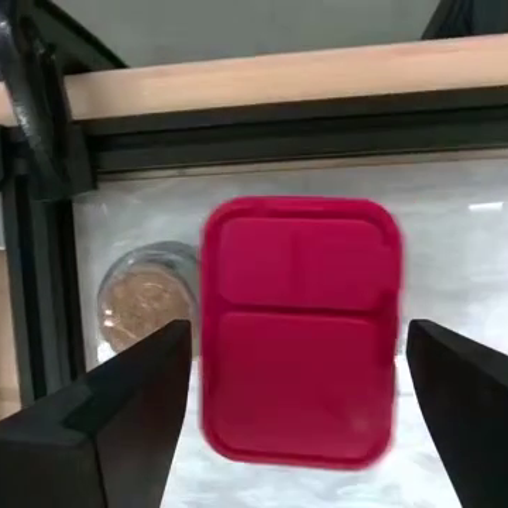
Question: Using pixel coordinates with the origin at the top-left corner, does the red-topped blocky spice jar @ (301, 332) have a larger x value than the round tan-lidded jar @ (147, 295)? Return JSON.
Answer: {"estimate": "yes"}

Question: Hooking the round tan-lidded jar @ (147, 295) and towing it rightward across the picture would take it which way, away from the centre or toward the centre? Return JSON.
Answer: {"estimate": "toward the centre"}

